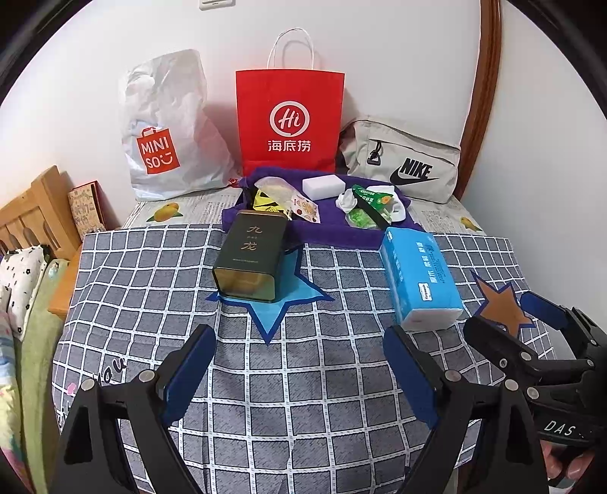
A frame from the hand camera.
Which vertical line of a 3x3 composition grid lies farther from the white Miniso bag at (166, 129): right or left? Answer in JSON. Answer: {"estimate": "right"}
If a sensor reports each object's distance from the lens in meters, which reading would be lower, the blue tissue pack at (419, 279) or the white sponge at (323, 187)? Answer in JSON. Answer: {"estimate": "the blue tissue pack"}
